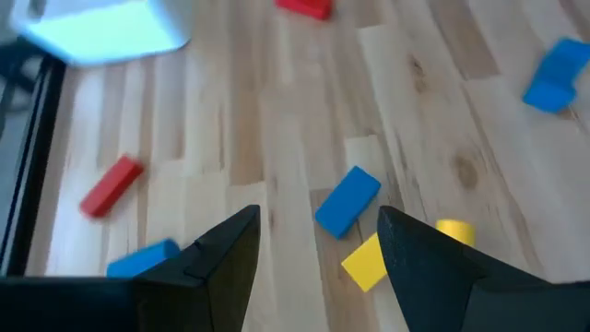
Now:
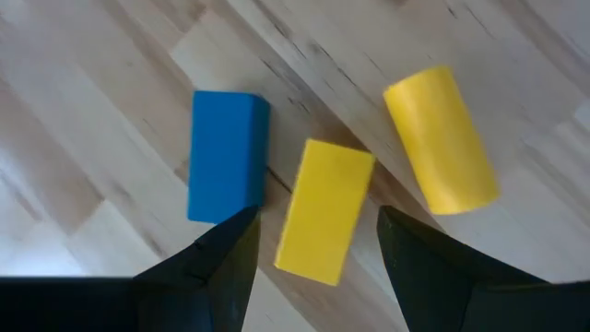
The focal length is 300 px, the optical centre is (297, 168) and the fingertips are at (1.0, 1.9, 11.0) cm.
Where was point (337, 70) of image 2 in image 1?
[419, 199]
